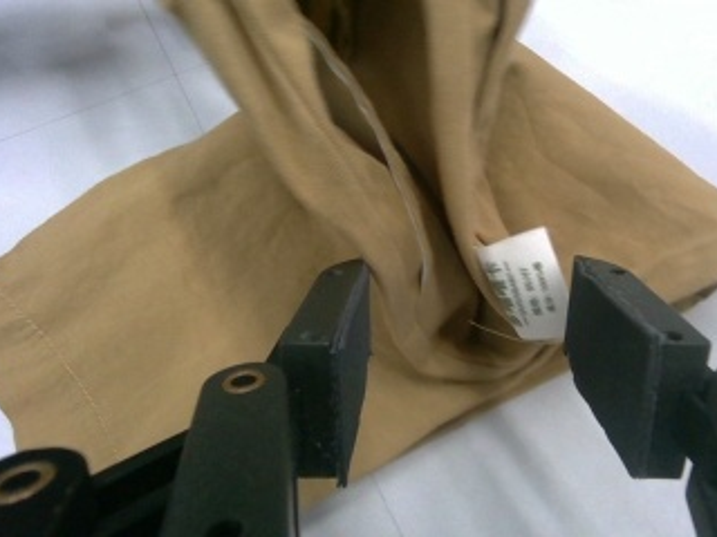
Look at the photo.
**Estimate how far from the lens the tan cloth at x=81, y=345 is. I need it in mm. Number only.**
168

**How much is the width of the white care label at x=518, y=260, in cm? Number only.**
1.5

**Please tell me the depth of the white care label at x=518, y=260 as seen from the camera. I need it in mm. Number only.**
108

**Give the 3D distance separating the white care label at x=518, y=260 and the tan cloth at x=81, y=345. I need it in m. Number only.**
0.155

